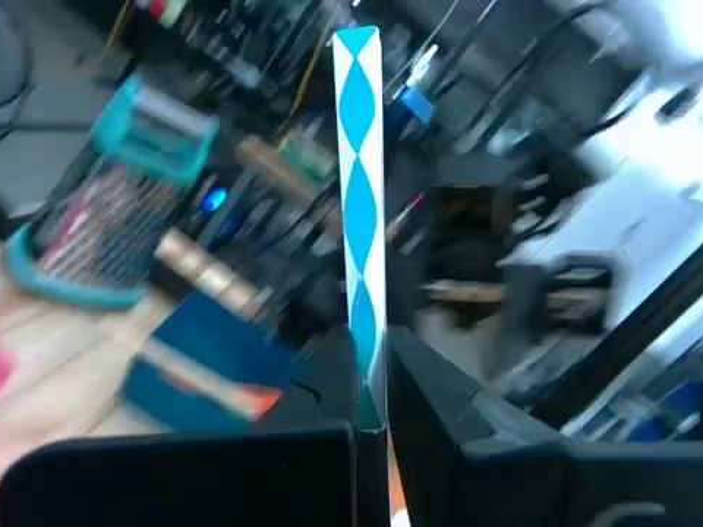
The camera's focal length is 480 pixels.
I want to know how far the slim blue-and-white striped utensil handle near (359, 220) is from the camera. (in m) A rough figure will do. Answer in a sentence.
Seen from the camera, the slim blue-and-white striped utensil handle near (359, 220) lies at a depth of 0.1 metres.
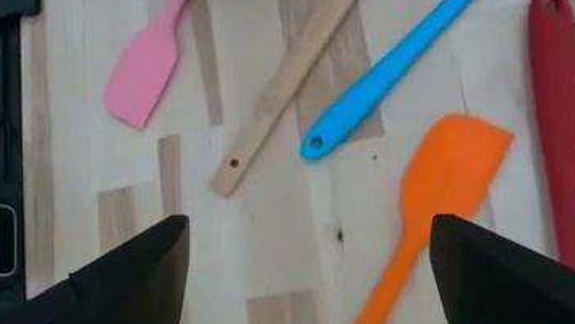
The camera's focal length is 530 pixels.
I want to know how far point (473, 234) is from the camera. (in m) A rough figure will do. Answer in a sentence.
Seen from the camera, point (473, 234) lies at a depth of 0.1 metres.
